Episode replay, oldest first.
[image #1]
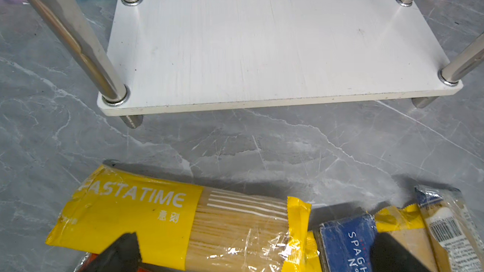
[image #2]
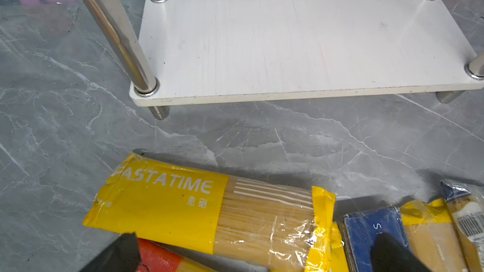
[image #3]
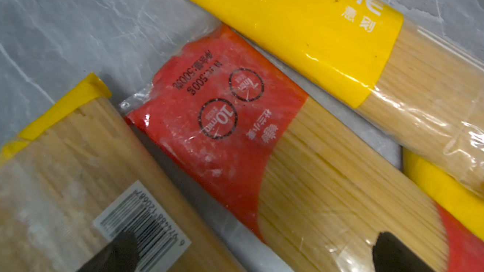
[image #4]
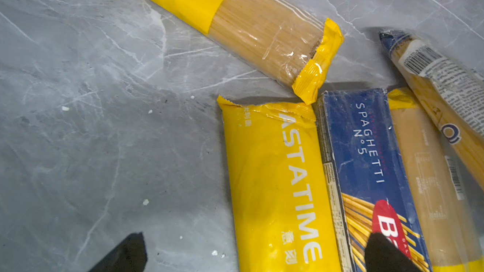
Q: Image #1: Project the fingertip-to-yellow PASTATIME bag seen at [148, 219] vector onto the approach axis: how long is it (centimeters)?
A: about 12 cm
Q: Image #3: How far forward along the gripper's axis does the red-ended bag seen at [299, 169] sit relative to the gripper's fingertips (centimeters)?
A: about 4 cm
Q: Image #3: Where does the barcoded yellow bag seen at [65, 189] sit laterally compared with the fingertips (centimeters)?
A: left by 9 cm
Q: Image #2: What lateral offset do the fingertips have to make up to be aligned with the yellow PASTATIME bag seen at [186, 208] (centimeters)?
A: left by 7 cm
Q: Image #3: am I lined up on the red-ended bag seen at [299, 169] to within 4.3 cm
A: yes
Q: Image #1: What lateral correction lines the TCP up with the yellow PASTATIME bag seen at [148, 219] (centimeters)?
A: left by 11 cm
